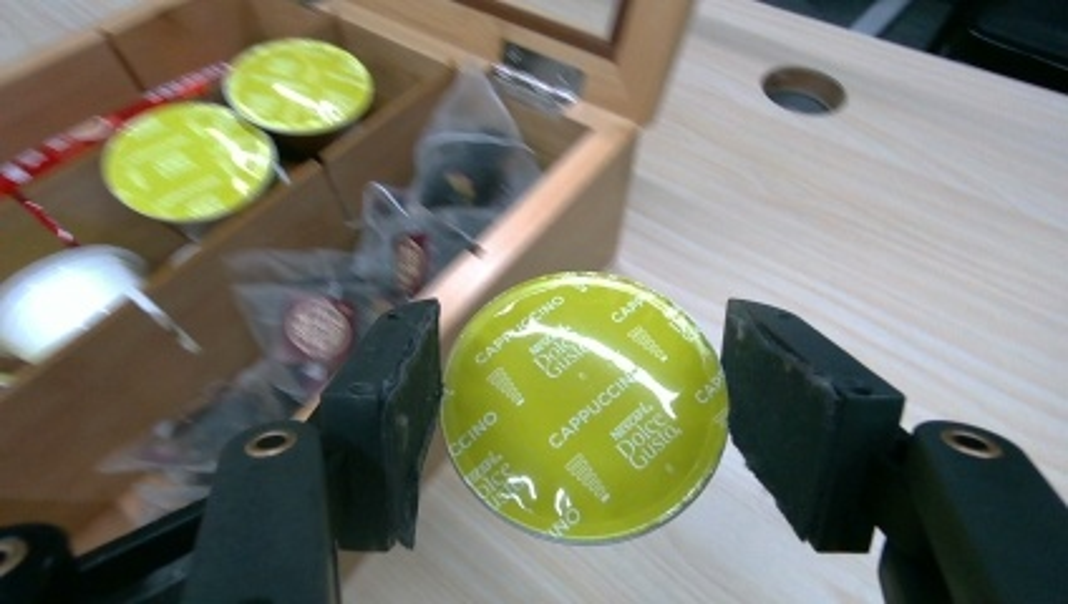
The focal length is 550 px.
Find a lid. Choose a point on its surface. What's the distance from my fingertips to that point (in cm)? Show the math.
Where the fingertips would meet: pixel (576, 333), depth ≈ 11.2 cm
Lid: pixel (583, 406), depth ≈ 9.3 cm
Ahead = object depth - fingertip depth = 9.3 - 11.2 = -1.9 cm
Right of the fingertips ≈ 0.0 cm
Down from the fingertips ≈ 1.1 cm
Distance = sqrt(ahead^2 + right^2 + down^2) = sqrt((-1.9)^2 + 0.0^2 + 1.1^2) = 2.2 cm
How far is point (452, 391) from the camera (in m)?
0.10
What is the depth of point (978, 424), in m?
0.21
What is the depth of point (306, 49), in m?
0.22
